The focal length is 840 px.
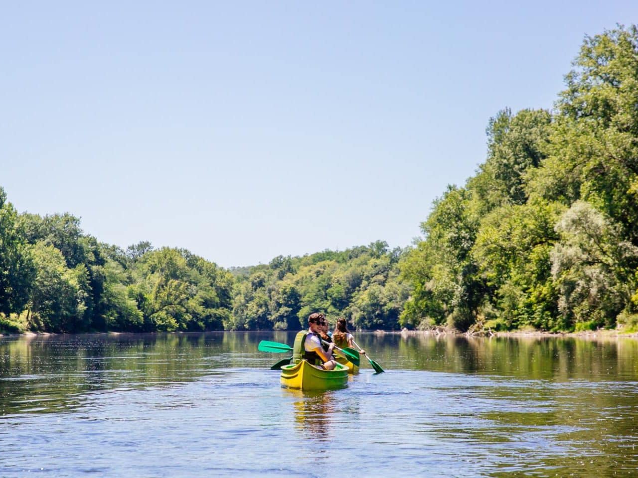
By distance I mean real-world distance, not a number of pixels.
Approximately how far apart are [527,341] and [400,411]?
4603 centimetres

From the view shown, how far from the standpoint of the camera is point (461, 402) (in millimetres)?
20839

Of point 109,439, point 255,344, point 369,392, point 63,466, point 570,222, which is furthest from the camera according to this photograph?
point 255,344

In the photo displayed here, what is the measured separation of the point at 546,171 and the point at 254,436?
59.8m

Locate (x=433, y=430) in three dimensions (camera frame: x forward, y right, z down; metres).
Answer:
(15.97, 2.18, 3.65)

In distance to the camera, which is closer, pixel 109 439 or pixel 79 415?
pixel 109 439

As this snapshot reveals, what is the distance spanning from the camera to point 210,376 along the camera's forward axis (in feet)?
98.4

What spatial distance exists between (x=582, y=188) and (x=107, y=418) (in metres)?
53.3

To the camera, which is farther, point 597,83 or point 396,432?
point 597,83

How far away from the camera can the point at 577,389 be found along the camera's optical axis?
2351 centimetres

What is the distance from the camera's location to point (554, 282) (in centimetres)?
6885

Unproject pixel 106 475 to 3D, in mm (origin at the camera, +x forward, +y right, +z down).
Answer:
(12067, -3058, 3411)

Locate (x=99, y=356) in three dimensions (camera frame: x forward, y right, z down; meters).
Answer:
(47.17, -12.38, 6.62)

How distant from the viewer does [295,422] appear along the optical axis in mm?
17183

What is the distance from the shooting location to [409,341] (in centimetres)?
7529

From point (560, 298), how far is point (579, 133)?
1453 cm

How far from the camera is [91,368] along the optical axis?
34.9 meters

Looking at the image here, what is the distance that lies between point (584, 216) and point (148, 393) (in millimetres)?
47057

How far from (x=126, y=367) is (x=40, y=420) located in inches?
763

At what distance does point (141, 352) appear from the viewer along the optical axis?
5487 centimetres

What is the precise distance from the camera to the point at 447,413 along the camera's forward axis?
1866cm

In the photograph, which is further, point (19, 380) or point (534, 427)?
point (19, 380)

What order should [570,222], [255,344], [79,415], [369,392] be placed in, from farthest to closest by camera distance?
[255,344] → [570,222] → [369,392] → [79,415]
